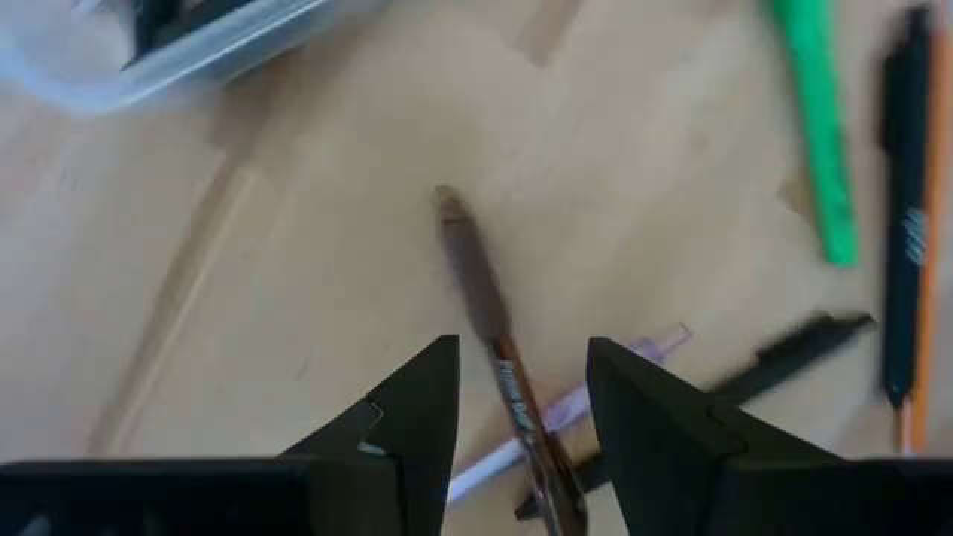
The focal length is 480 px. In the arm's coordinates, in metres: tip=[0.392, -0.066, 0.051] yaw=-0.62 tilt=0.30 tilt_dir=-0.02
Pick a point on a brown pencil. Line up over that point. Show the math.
Brown pencil: pixel (480, 291)
Where the gripper would land: (480, 310)
Offset right in the picture ≈ 0.000 m
Offset up in the picture ≈ 0.006 m
Picture right, in the arm's axes = (cos(yaw), sin(yaw)) = (cos(-0.62), sin(-0.62)) = (0.814, -0.581)
Picture up, in the arm's axes = (-sin(yaw), cos(yaw)) = (0.581, 0.814)
Move = offset right × picture right + offset up × picture up = 0.000 × (0.814, -0.581) + 0.006 × (0.581, 0.814) = (0.003, 0.005) m
Goal = tip + move = (0.392, -0.066) + (0.003, 0.005) = (0.395, -0.061) m
Distance to move = √(0.003² + 0.005²) = 0.006 m
Lined up already (within 0.02 m)? 0.006 < 0.02, so yes
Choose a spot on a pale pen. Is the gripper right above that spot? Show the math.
Pale pen: pixel (571, 408)
Where the gripper would land: (480, 310)
Offset right in the picture ≈ 0.033 m
Offset up in the picture ≈ -0.039 m
Picture right, in the arm's axes = (cos(yaw), sin(yaw)) = (cos(-0.62), sin(-0.62)) = (0.814, -0.581)
Picture up, in the arm's axes = (-sin(yaw), cos(yaw)) = (0.581, 0.814)
Move = offset right × picture right + offset up × picture up = 0.033 × (0.814, -0.581) + (-0.039) × (0.581, 0.814) = (0.004, -0.051) m
Goal = tip + move = (0.392, -0.066) + (0.004, -0.051) = (0.396, -0.117) m
Distance to move = √(0.004² + (-0.051)²) = 0.051 m
Lined up (within 0.02 m)? 0.051 ≥ 0.02, so no
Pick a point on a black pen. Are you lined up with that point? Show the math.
Black pen: pixel (775, 369)
Where the gripper would land: (480, 310)
Offset right in the picture ≈ 0.113 m
Offset up in the picture ≈ -0.030 m
Picture right, in the arm's axes = (cos(yaw), sin(yaw)) = (cos(-0.62), sin(-0.62)) = (0.814, -0.581)
Picture up, in the arm's axes = (-sin(yaw), cos(yaw)) = (0.581, 0.814)
Move = offset right × picture right + offset up × picture up = 0.113 × (0.814, -0.581) + (-0.030) × (0.581, 0.814) = (0.075, -0.090) m
Goal = tip + move = (0.392, -0.066) + (0.075, -0.090) = (0.467, -0.156) m
Distance to move = √(0.075² + (-0.090)²) = 0.117 m
Lined up (within 0.02 m)? 0.117 ≥ 0.02, so no
